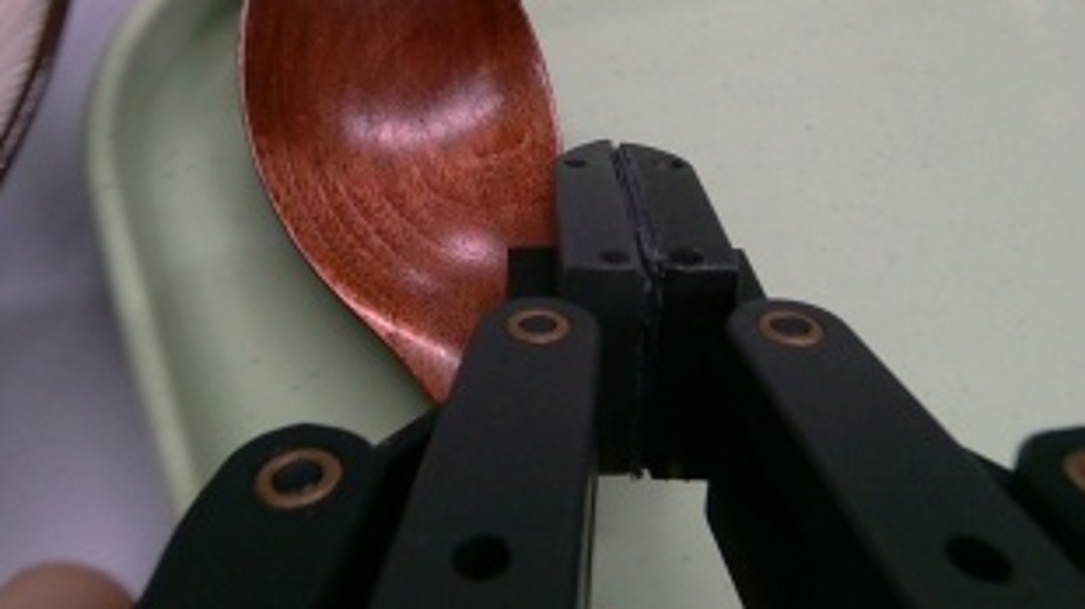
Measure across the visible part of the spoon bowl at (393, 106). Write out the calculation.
True span ≈ 4.0 cm
Opposite edges: (266, 194), (541, 56)
Span in the image = √((541 − 266)² + (194 − 56)²) = 308 px
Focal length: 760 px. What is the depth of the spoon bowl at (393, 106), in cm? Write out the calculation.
Depth = focal length × true span / span in the image = 760 × 4.0 / 308 = 9.9 cm
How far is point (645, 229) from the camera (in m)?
0.086
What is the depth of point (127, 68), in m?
0.093
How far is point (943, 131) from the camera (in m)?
0.151
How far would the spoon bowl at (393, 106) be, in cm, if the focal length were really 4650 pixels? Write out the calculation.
Depth = focal length × true span / span in the image = 4650 × 4.0 / 308 = 60.4 cm
